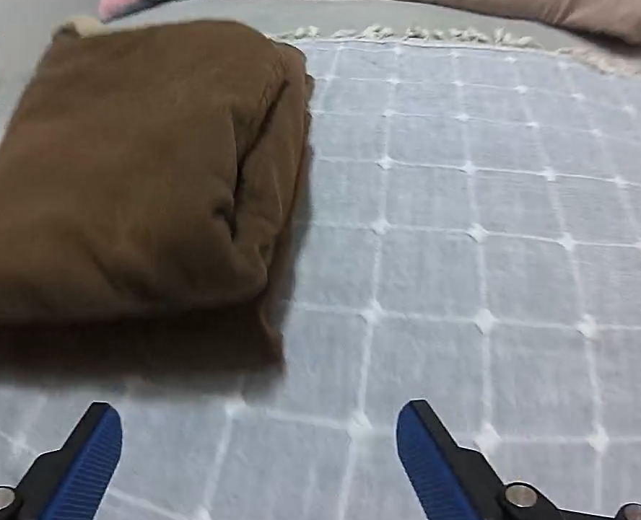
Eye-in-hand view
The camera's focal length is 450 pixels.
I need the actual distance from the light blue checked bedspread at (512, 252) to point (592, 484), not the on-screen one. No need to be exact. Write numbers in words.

Six inches

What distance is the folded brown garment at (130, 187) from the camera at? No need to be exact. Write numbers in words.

Eight inches

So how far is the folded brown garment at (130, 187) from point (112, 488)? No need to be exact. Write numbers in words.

Six inches

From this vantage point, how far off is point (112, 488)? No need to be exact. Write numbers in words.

Seven inches

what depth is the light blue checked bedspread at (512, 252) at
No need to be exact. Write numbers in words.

Ten inches

